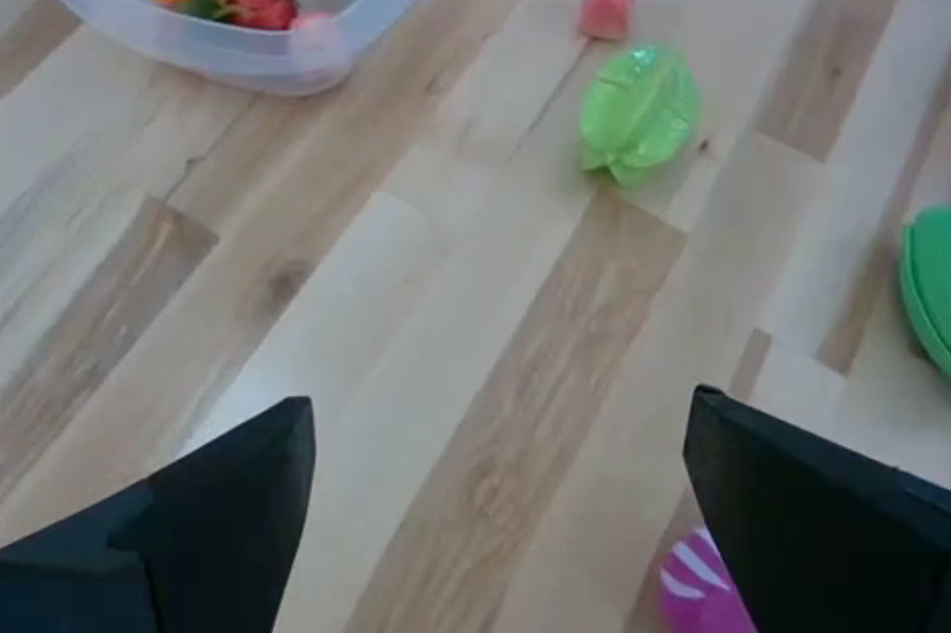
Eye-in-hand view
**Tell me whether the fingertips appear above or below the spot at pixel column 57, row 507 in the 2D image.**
above

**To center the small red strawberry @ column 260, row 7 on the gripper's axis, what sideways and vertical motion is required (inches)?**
left 3.5, up 3.2

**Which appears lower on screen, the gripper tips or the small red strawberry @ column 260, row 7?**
the gripper tips

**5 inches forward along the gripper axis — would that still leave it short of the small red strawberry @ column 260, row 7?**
yep

